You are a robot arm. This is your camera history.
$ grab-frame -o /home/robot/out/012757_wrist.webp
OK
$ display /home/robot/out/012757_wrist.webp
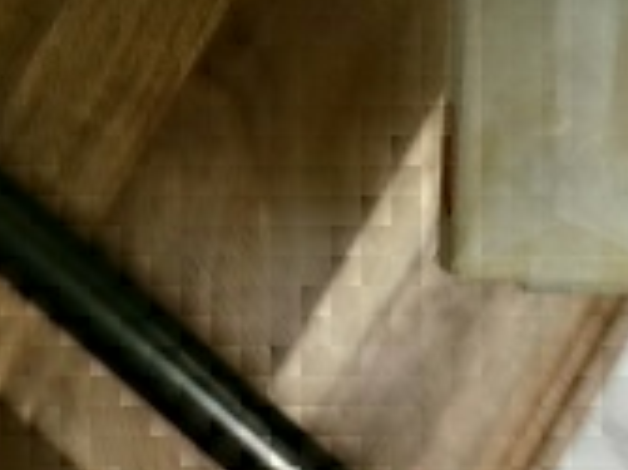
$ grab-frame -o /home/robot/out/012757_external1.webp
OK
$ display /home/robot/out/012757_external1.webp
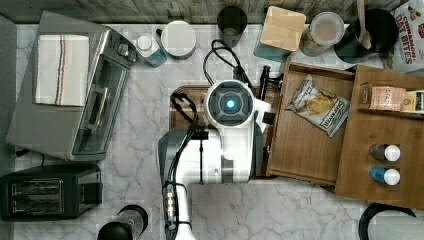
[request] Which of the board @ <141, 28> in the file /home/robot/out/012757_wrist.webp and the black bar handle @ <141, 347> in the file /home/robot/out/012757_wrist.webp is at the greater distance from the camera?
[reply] board
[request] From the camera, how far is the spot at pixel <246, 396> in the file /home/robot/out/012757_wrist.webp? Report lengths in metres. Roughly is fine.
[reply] 0.31
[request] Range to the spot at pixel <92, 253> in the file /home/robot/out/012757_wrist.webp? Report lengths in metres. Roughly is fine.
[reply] 0.31
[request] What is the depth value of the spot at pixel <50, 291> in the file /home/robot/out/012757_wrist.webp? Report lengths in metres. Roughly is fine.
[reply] 0.31
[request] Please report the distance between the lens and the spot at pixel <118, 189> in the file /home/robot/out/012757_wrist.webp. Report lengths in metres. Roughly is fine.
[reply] 0.37
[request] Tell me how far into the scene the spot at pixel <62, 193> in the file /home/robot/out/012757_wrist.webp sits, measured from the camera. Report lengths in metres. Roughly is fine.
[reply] 0.37
